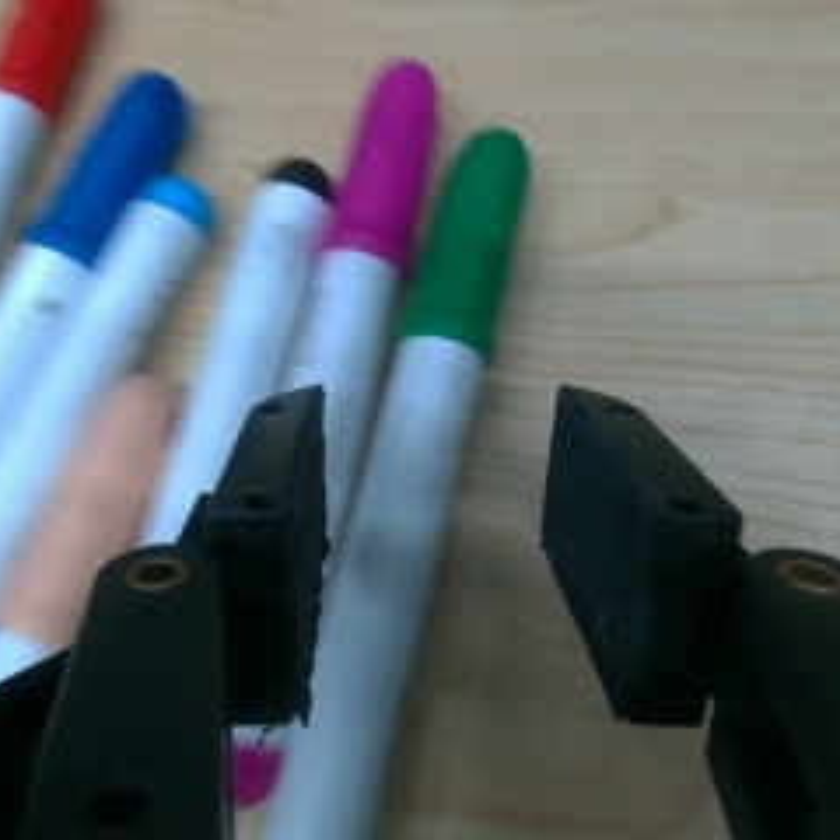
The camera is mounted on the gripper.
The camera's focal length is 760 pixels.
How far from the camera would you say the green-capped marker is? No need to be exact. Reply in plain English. Maybe 5 in.
